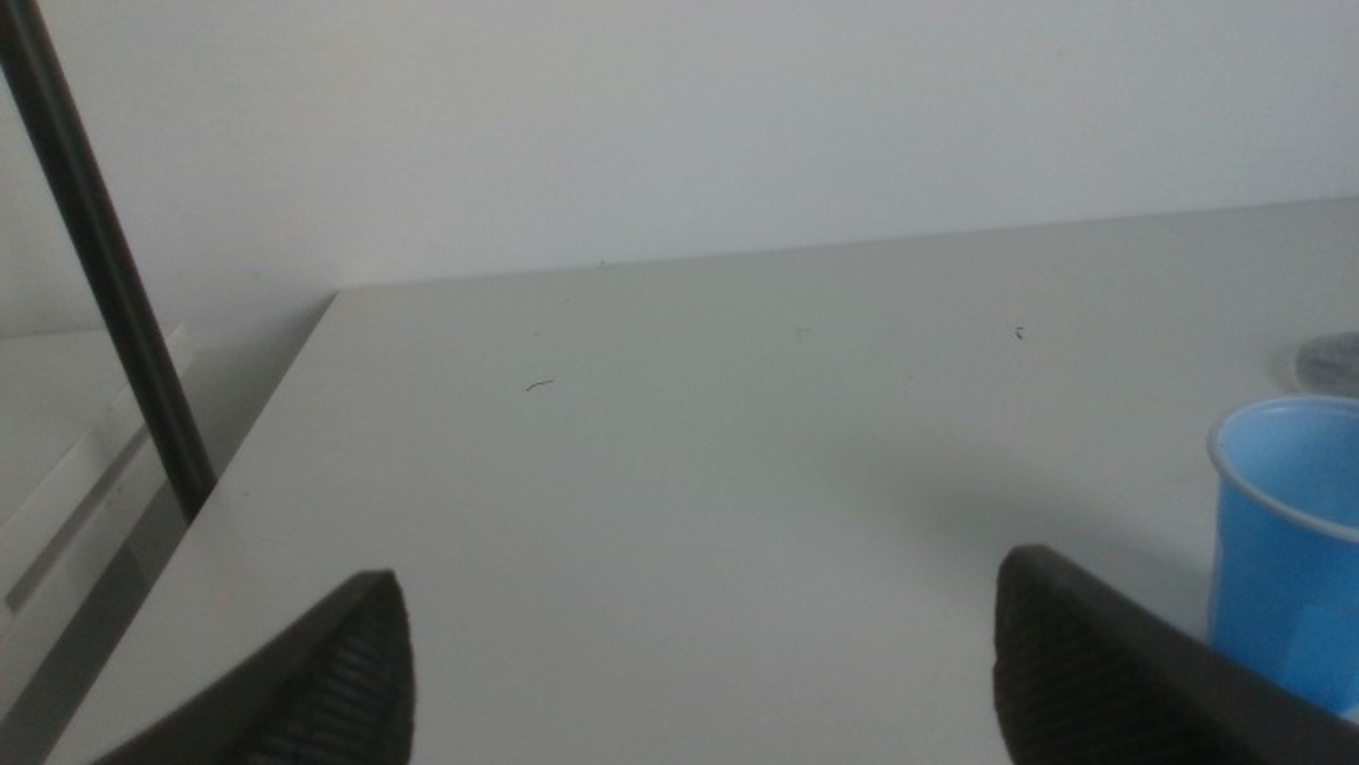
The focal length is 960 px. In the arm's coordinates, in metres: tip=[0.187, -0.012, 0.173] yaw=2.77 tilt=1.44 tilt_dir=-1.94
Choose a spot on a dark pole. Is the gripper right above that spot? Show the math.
Dark pole: at (107, 277)
Spot straight below the gripper: below the picture
Offset right in the picture ≈ -0.265 m
Offset up in the picture ≈ 0.319 m
Picture right, in the arm's axes = (cos(yaw), sin(yaw)) = (cos(2.77), sin(2.77)) = (-0.932, 0.363)
Picture up, in the arm's axes = (-sin(yaw), cos(yaw)) = (-0.363, -0.932)
Move = offset right × picture right + offset up × picture up = -0.265 × (-0.932, 0.363) + 0.319 × (-0.363, -0.932) = (0.131, -0.394) m
New position = tip + move = (0.187, -0.012) + (0.131, -0.394) = (0.318, -0.406) m
Length of the move = √(0.131² + (-0.394)²) = 0.415 m
Lined up (within 0.02 m)? 0.415 ≥ 0.02, so no
